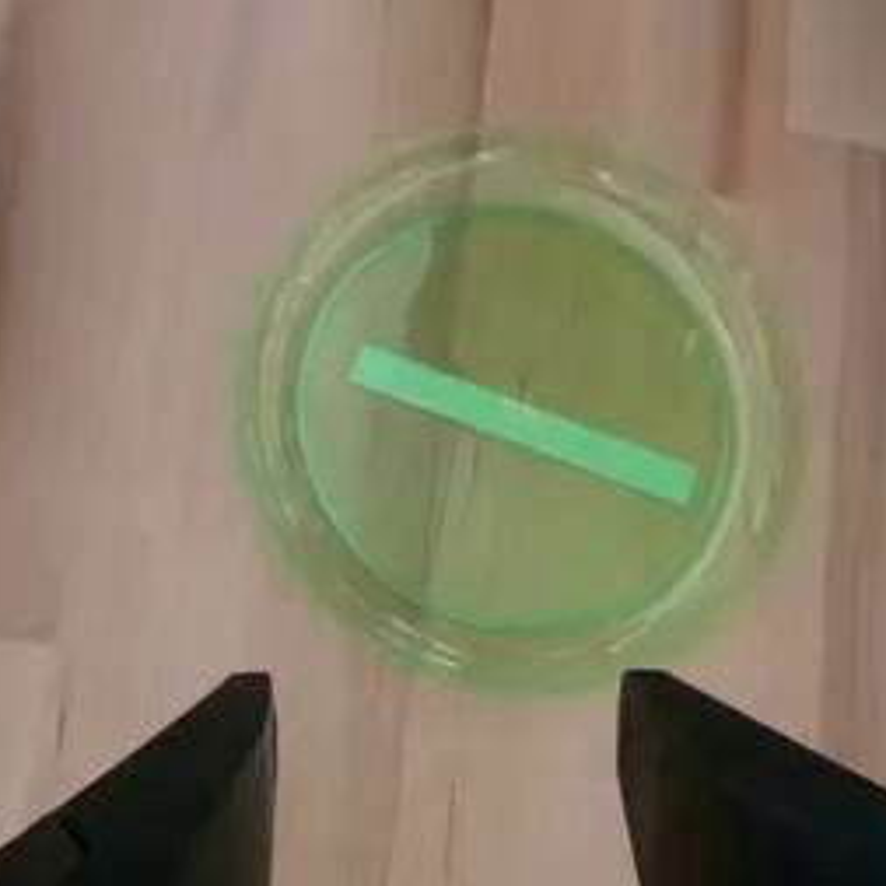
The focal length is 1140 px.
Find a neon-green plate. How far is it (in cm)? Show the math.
Location: (523, 407)
Endpoints: (271, 288), (776, 540)
Span in the image = sqrt((776 - 271)^2 + (540 - 288)^2) = 564 px
Real span: about 15.3 cm
Distance = focal length * real span / span in the image = 1140 * 15.3 / 564 = 30.9 cm
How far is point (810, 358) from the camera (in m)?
0.321
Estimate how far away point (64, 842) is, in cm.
6.9
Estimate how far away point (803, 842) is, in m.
0.073
